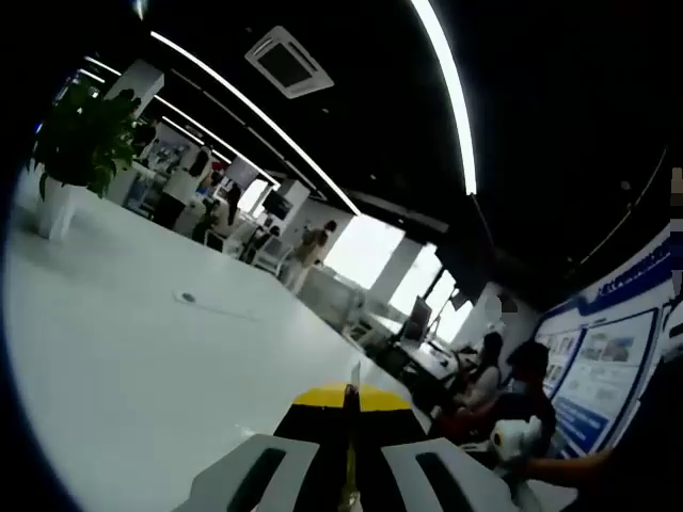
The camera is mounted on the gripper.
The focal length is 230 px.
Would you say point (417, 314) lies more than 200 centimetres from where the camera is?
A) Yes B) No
B)
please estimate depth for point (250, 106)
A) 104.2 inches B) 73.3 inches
A)
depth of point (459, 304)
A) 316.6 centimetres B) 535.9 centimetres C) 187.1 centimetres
C)
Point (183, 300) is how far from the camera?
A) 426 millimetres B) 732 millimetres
A)
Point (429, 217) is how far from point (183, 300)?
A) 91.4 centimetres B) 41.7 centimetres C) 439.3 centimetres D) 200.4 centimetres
C)
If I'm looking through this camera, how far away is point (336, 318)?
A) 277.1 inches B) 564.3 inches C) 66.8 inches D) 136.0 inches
C)
